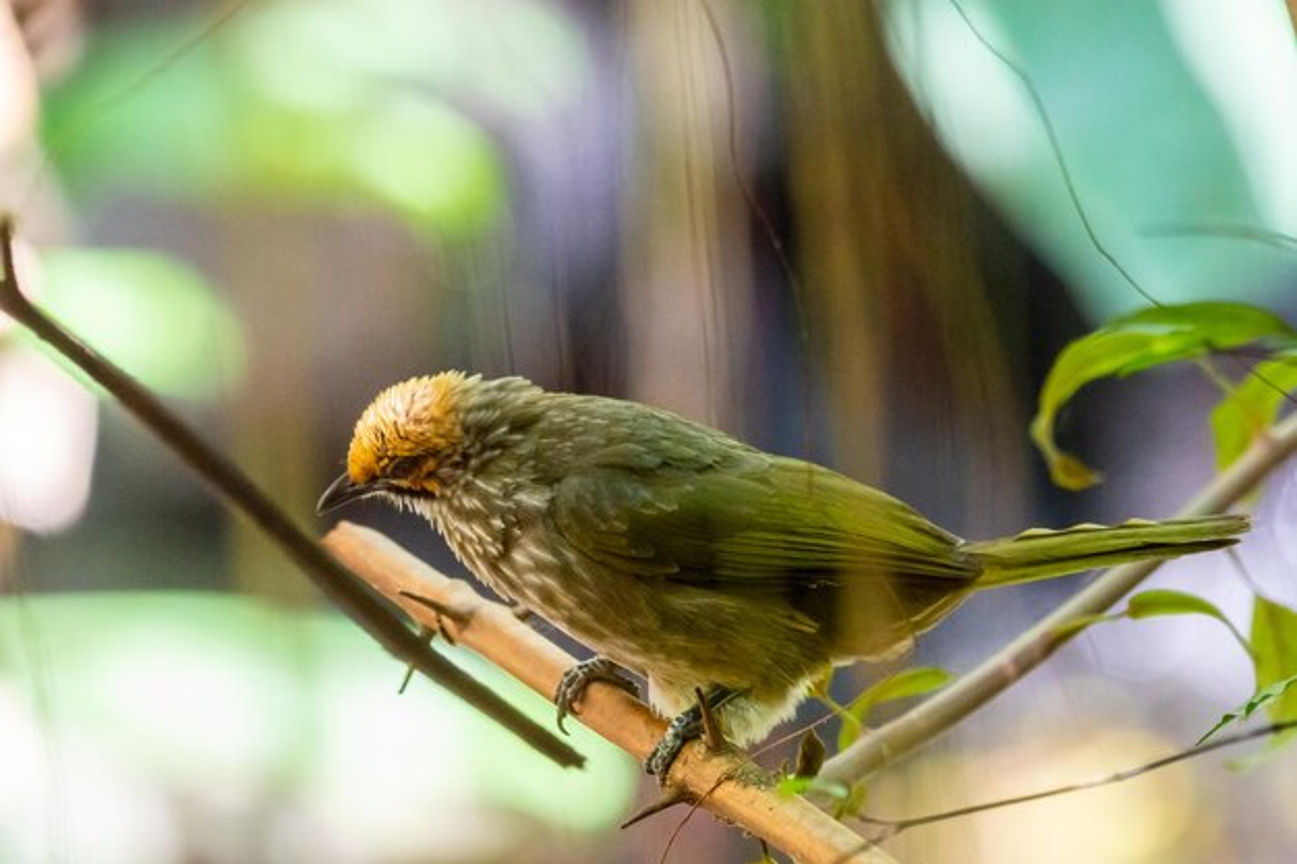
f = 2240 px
(1) How far off is the green leaf at pixel (1142, 355) from whoever took this picture? Use millimetres. Answer in JSON.
Solution: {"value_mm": 588}
(2) How much distance separates the camera from the perched bird at pixel (693, 545)? Use millimetres. Answer in JSON.
Solution: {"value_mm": 674}
(3) Depth-wise, how much farther is point (322, 456) than point (941, 309)? Use millimetres. Answer in JSON.
Solution: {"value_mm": 101}
(4) Please estimate how far the green leaf at pixel (1142, 355) lies from the perched bird at pixel (693, 545). Use millimetres. Answer in JSON.
Solution: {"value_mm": 154}
(5) Measure the straight-line distance from point (713, 27) to point (941, 309). Use millimetres. Answer in JSON.
Solution: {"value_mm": 95}
(6) Measure point (322, 456) to point (1206, 328), straight line. Use millimetres. Answer in JSON.
Solution: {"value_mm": 264}
(7) How far is point (1206, 328) from where the picture was taken? Use millimetres. Answer in JSON.
Solution: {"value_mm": 567}
(8) Tell me the distance from the viewpoint to point (713, 27). Use millimetres. Answer in JSON.
Solution: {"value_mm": 588}
